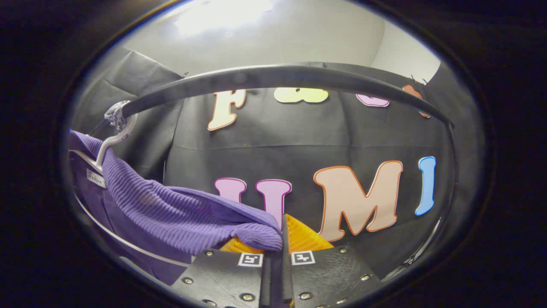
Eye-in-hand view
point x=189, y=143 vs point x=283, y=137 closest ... point x=283, y=137
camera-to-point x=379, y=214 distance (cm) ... 33.6
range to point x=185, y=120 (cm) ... 63.9
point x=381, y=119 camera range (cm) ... 44.2
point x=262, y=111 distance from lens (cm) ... 56.5
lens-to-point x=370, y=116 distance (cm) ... 45.7
